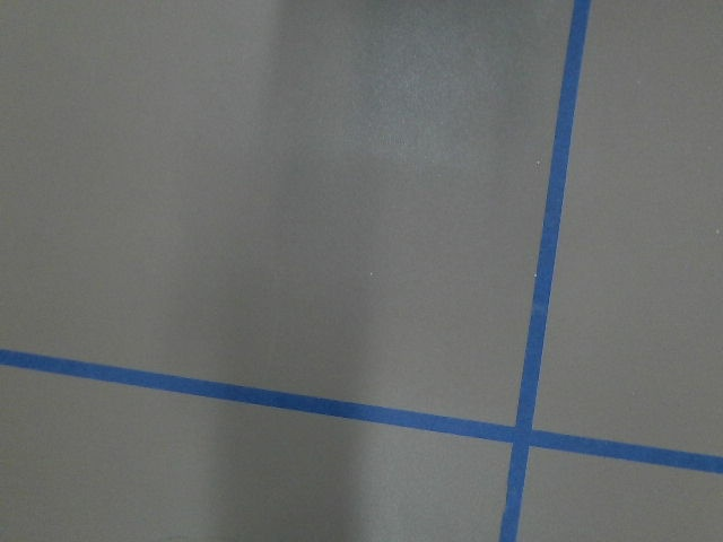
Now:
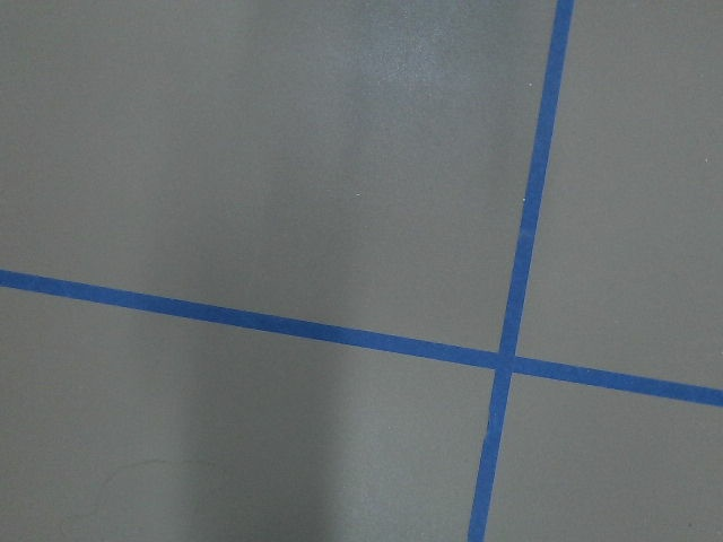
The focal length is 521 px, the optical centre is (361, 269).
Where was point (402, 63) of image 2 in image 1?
[412, 145]
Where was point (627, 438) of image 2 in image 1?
[647, 511]
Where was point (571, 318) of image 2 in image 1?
[586, 391]
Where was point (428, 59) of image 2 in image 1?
[437, 140]
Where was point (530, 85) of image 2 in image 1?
[537, 162]
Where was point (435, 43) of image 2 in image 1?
[443, 125]
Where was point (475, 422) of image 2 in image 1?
[493, 497]
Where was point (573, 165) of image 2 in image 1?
[582, 239]
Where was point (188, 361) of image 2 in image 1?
[209, 440]
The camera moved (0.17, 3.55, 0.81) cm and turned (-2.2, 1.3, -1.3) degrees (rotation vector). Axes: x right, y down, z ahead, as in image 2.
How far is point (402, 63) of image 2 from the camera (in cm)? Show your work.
Same point in image 1: (412, 145)
Lens distortion: small
With the camera's turn undone = (412, 145) rotated by (2.2, -1.3, 1.3) degrees = (404, 125)
Parallax in y = 125 - 63 = 62 px
Pixels from centre = 125 - 269 = -144 px
Depth = (focal length * move down - pixels from centre * move ahead) / parallax = (521 * 3.55 - (-144) * 0.81) / 62 = (1849.55 - (-116.64)) / 62 = 1966.19 / 62 = 31.7 cm
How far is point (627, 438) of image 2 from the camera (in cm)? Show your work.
Same point in image 1: (647, 511)
Lens distortion: small
With the camera's turn undone = (647, 511) rotated by (2.2, -1.3, 1.3) degrees = (622, 490)
Parallax in y = 490 - 438 = 52 px
Pixels from centre = 490 - 269 = 221 px
Depth = (focal length * move down - pixels from centre * move ahead) / parallax = (521 * 3.55 - 221 * 0.81) / 52 = (1849.55 - 179.01) / 52 = 1670.54 / 52 = 32.1 cm
